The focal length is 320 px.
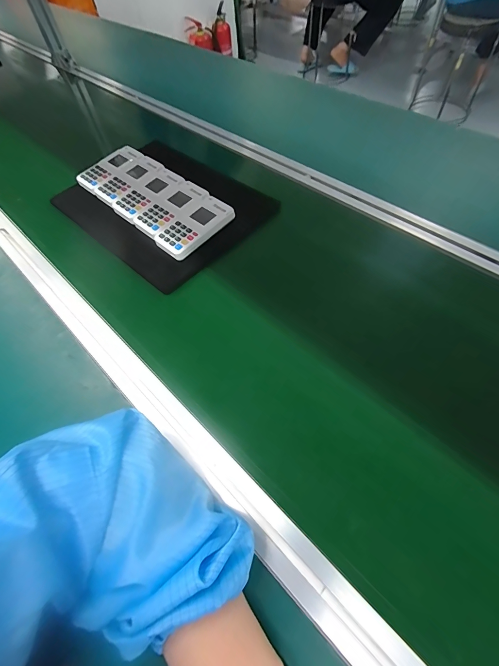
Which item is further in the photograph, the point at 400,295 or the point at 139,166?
the point at 400,295

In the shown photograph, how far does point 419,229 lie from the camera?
64.2 cm

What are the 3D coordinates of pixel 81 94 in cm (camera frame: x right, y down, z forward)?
(-52.6, -74.7, 100.5)

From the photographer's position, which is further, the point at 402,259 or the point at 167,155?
the point at 402,259

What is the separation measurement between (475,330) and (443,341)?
6.0 centimetres

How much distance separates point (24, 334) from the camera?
44.9cm

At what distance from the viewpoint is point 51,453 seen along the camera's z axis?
240 millimetres

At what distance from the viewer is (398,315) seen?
0.742m

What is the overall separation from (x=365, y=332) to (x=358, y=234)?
0.243 meters

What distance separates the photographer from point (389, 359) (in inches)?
28.99

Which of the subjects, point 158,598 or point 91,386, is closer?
point 158,598

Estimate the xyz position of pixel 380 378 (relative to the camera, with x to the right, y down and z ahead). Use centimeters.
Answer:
(30.1, 10.4, 73.7)

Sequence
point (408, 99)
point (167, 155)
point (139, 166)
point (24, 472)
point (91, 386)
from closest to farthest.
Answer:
point (24, 472)
point (91, 386)
point (139, 166)
point (167, 155)
point (408, 99)

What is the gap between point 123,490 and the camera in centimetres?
24.9

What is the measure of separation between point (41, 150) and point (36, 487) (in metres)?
1.455

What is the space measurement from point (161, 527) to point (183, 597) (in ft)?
0.152

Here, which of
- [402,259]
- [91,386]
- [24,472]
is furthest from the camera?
[402,259]

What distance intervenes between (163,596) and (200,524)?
0.163 ft

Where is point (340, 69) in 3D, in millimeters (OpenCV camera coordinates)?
(583, -1695, 2063)

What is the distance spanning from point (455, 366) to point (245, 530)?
59.0 centimetres

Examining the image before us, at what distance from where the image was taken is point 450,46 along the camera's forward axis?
190.9 cm

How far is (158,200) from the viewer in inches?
20.85

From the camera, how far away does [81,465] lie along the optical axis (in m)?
0.243
